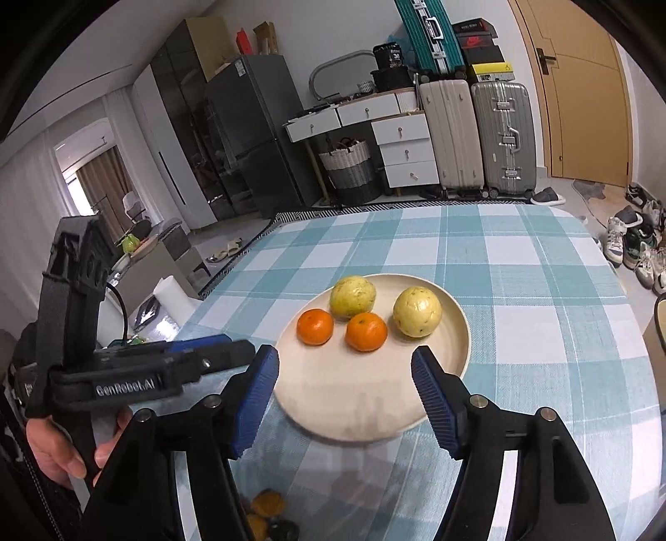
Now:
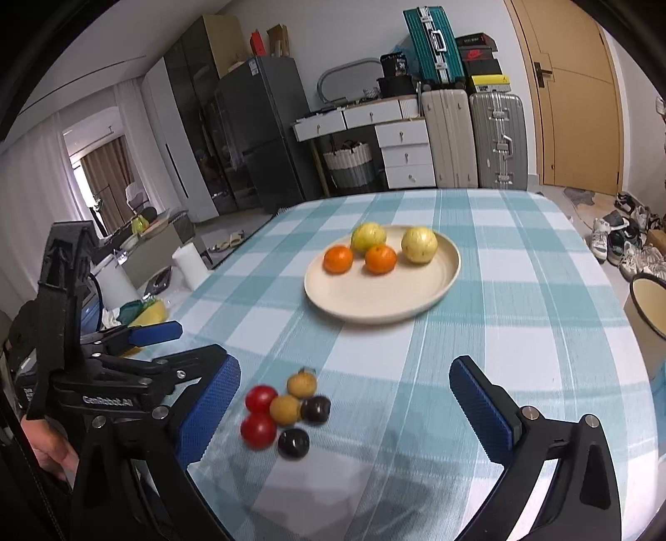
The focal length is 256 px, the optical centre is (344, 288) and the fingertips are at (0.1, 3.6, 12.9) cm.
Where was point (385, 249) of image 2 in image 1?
[371, 322]
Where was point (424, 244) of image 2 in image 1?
[422, 319]
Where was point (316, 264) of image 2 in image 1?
[290, 331]
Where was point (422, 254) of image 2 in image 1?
[420, 330]
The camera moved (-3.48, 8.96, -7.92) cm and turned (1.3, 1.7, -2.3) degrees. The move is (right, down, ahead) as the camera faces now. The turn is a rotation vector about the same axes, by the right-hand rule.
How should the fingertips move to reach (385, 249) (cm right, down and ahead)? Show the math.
Same point in image 1: (371, 322)
Lens distortion: small
With the camera's turn undone = (371, 322) rotated by (-1.3, -1.7, 2.3) degrees = (362, 329)
Shift in y = 329 - 249 = 80 px
Pixels from centre = 329 - 288 = 41 px
Depth = (focal length * move down - pixels from centre * move ahead) / shift = (256 * 8.96 - 41 * (-7.92)) / 80 = (2293.76 - (-324.72)) / 80 = 2618.48 / 80 = 32.7 cm
Right of the camera = (x - centre x) * depth / focal length = (385 - 344) * 32.7 / 256 = 5.2 cm
Down from the camera = (y - centre y) * depth / focal length = (249 - 288) * 32.7 / 256 = -5.0 cm
Offset = (right, down, depth) - fingertips = (5.2, -5.0, 32.7) - (0.1, 3.6, 12.9) = (5.1, -8.6, 19.8) cm
Between the fingers? no
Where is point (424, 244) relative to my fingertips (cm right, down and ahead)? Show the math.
Same point in image 1: (422, 319)
Lens distortion: small
With the camera's turn undone = (422, 319) rotated by (-1.3, -1.7, 2.3) degrees = (413, 328)
Shift in y = 328 - 244 = 84 px
Pixels from centre = 328 - 288 = 40 px
Depth = (focal length * move down - pixels from centre * move ahead) / shift = (256 * 8.96 - 40 * (-7.92)) / 84 = (2293.76 - (-316.8)) / 84 = 2610.56 / 84 = 31.1 cm
Right of the camera: about 10.1 cm
Down from the camera: about -5.6 cm
Offset = (right, down, depth) - fingertips = (10.1, -5.6, 31.1) - (0.1, 3.6, 12.9) = (10.0, -9.2, 18.2) cm
Between the fingers? no
